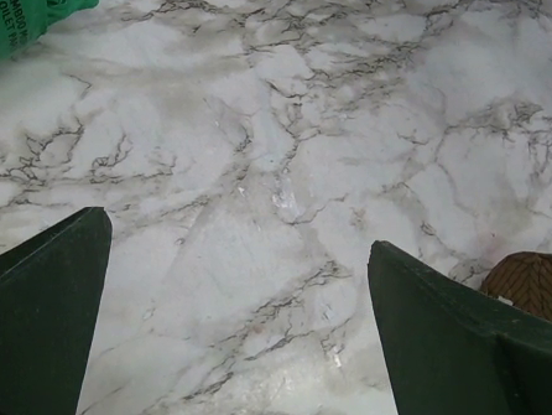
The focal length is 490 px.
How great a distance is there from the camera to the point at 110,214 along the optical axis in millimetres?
263

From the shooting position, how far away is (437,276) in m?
0.12

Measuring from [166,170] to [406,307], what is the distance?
0.19 m

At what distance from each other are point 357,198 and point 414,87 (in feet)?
0.39

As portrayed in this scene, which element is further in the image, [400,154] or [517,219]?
[517,219]

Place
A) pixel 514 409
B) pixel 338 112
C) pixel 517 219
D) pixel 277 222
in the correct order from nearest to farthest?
1. pixel 514 409
2. pixel 277 222
3. pixel 338 112
4. pixel 517 219

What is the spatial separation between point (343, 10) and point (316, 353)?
259 millimetres

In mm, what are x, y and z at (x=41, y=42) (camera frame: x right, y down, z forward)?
(-135, -94, 268)

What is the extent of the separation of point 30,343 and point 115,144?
0.20 metres

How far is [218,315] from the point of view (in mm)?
277

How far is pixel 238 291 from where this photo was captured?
28.6 centimetres

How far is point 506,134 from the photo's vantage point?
0.43 metres

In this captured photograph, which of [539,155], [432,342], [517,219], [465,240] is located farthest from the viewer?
[539,155]

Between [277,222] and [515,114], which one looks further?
[515,114]

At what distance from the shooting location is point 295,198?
0.32 m

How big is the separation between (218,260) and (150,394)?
0.08 metres

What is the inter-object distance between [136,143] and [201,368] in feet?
0.43

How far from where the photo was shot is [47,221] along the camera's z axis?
24.8 cm

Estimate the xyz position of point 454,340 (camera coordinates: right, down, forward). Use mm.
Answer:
(35, 26, 97)

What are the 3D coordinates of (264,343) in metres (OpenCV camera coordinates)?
(-0.007, 0.079, 0.285)

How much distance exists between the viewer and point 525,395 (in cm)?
7.6

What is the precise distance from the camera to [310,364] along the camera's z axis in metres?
0.29

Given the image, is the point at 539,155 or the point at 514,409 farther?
the point at 539,155
